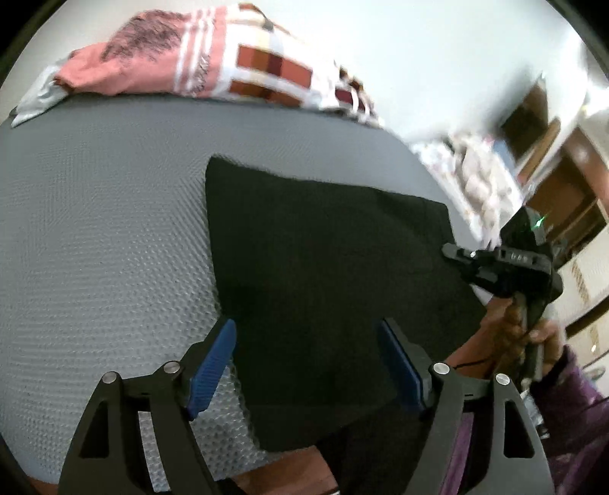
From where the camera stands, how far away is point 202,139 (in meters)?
0.252

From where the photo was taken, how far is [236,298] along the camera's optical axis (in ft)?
0.532

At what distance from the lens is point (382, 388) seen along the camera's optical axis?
162 mm

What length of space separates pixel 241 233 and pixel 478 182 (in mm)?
1050

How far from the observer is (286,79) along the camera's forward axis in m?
0.360

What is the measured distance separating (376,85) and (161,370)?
89.2 cm

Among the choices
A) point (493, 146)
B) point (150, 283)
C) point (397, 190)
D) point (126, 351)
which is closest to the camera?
point (126, 351)

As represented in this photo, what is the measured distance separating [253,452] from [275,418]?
0.096 feet

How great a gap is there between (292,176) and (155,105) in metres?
0.269

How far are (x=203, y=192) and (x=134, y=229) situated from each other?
7.8 centimetres

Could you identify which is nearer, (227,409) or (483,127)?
(227,409)

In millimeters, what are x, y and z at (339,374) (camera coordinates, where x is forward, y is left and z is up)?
(157, -24, -86)

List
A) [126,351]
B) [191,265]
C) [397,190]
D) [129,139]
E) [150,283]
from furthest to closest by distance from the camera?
[397,190] > [129,139] > [191,265] > [150,283] > [126,351]

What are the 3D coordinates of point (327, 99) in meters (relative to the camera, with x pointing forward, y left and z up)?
(0.457, -0.050, 0.369)

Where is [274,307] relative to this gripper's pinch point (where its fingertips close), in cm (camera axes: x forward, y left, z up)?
(3.6, 2.3, -0.1)

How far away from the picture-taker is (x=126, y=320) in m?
0.119

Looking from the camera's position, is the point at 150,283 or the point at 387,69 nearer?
the point at 150,283

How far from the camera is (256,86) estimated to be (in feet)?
1.128

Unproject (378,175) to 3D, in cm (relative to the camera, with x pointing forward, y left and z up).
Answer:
(39.5, -13.1, 14.9)

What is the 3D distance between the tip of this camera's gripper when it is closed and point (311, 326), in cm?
4.0

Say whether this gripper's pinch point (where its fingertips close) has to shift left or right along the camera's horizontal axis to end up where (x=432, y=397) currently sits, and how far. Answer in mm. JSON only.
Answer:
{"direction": "right", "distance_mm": 41}

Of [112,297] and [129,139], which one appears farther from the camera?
[129,139]

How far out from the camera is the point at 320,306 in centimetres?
17.9

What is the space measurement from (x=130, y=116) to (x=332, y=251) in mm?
346

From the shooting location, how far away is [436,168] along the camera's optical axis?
0.850m

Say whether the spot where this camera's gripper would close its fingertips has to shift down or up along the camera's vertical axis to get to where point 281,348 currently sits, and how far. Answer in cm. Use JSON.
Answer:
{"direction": "down", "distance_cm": 2.8}

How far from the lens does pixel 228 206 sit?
201mm
